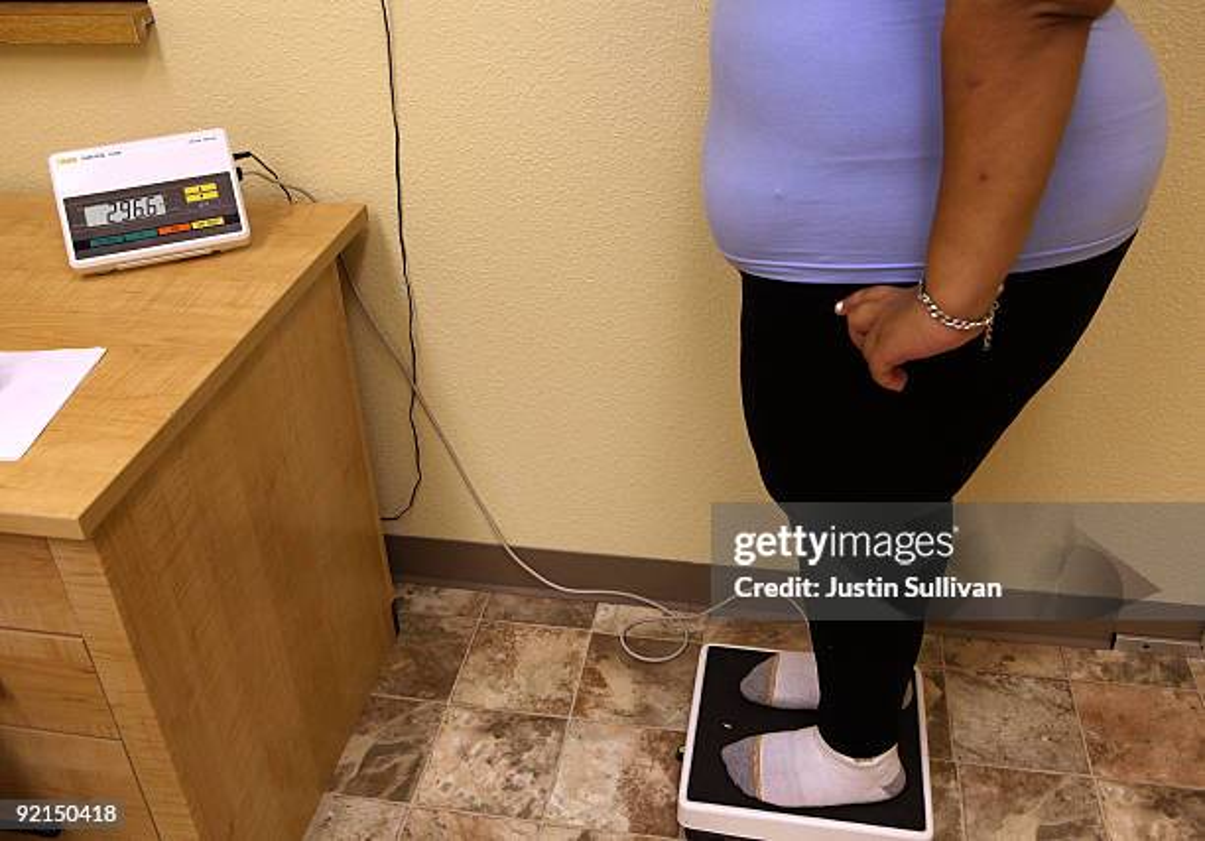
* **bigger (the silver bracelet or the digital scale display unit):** digital scale display unit
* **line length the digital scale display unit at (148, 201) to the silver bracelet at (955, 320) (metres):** 0.91
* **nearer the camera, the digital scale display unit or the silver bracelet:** silver bracelet
